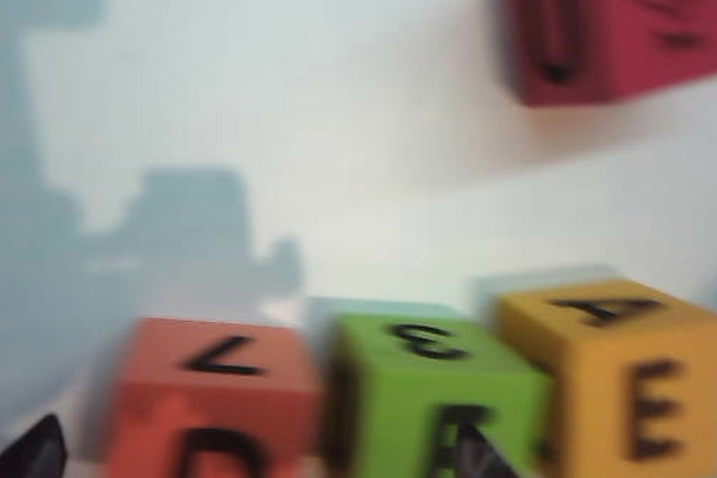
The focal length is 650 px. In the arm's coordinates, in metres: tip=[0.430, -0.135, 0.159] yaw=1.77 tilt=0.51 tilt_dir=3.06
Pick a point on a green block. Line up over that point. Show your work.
Green block: at (414, 377)
Where the gripper would land: (236, 290)
Offset right in the image ≈ 0.045 m
Offset up in the image ≈ -0.014 m
Image right, in the arm's axes = (cos(yaw), sin(yaw)) = (cos(1.77), sin(1.77)) = (-0.198, 0.980)
Image up, in the arm's axes = (-sin(yaw), cos(yaw)) = (-0.980, -0.198)
Move = offset right × image right + offset up × image up = 0.045 × (-0.198, 0.980) + (-0.014) × (-0.980, -0.198) = (0.005, 0.047) m
Goal = tip + move = (0.430, -0.135) + (0.005, 0.047) = (0.435, -0.088) m
Distance to move = √(0.005² + 0.047²) = 0.047 m
Already lined up (within 0.02 m)? 0.047 ≥ 0.02, so no
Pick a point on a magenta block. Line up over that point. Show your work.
Magenta block: at (640, 0)
Where the gripper would land: (236, 290)
Offset right in the image ≈ 0.101 m
Offset up in the image ≈ 0.086 m
Image right, in the arm's axes = (cos(yaw), sin(yaw)) = (cos(1.77), sin(1.77)) = (-0.198, 0.980)
Image up, in the arm's axes = (-sin(yaw), cos(yaw)) = (-0.980, -0.198)
Move = offset right × image right + offset up × image up = 0.101 × (-0.198, 0.980) + 0.086 × (-0.980, -0.198) = (-0.104, 0.082) m
Goal = tip + move = (0.430, -0.135) + (-0.104, 0.082) = (0.326, -0.053) m
Distance to move = √((-0.104)² + 0.082²) = 0.132 m
Already lined up (within 0.02 m)? 0.132 ≥ 0.02, so no
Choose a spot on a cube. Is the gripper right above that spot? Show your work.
Cube: at (637, 358)
Where the gripper would land: (236, 290)
Offset right in the image ≈ 0.110 m
Offset up in the image ≈ -0.011 m
Image right, in the arm's axes = (cos(yaw), sin(yaw)) = (cos(1.77), sin(1.77)) = (-0.198, 0.980)
Image up, in the arm's axes = (-sin(yaw), cos(yaw)) = (-0.980, -0.198)
Move = offset right × image right + offset up × image up = 0.110 × (-0.198, 0.980) + (-0.011) × (-0.980, -0.198) = (-0.011, 0.110) m
Goal = tip + move = (0.430, -0.135) + (-0.011, 0.110) = (0.419, -0.025) m
Distance to move = √((-0.011)² + 0.110²) = 0.111 m
Lined up (within 0.02 m)? 0.111 ≥ 0.02, so no
